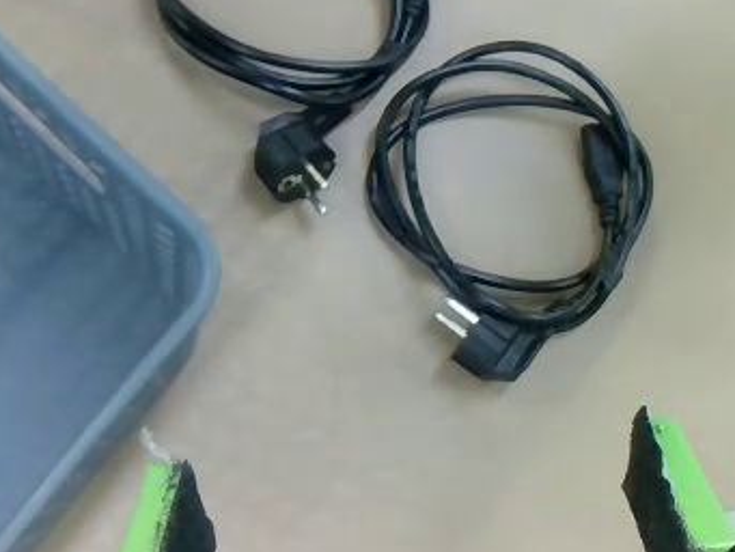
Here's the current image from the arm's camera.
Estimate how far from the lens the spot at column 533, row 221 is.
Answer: The spot at column 533, row 221 has a depth from the camera of 42.2 centimetres.
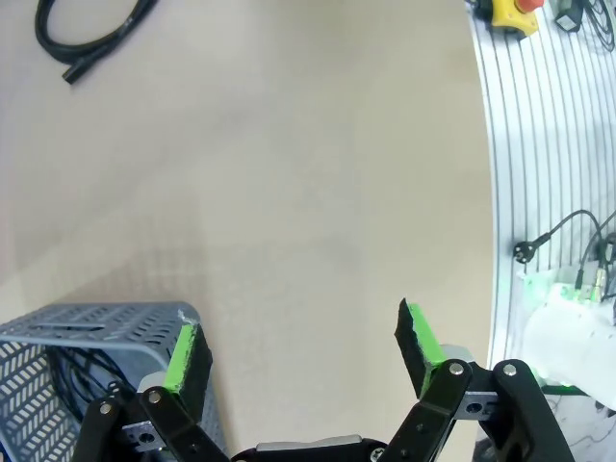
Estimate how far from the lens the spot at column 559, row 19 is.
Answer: The spot at column 559, row 19 has a depth from the camera of 44.1 centimetres.
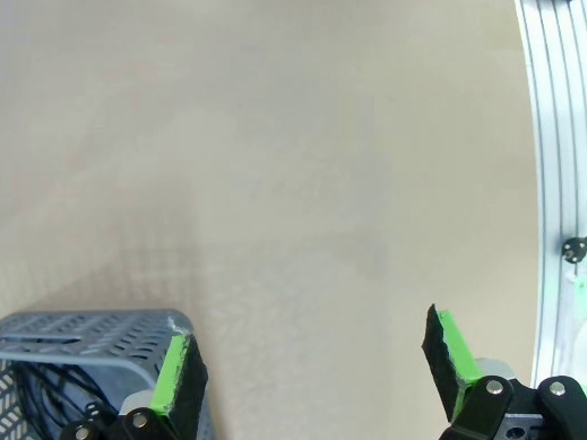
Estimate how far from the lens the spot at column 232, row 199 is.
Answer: The spot at column 232, row 199 has a depth from the camera of 32.1 centimetres.
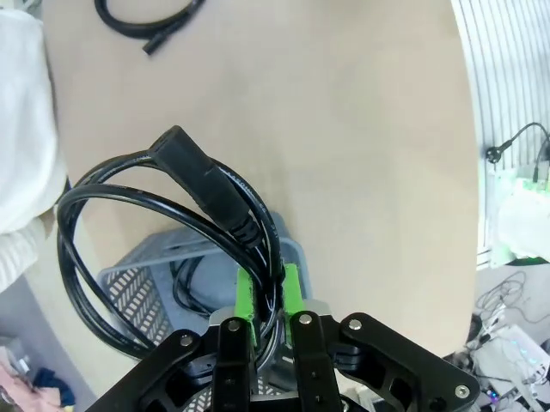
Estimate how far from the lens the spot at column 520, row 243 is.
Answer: The spot at column 520, row 243 has a depth from the camera of 53.7 centimetres.
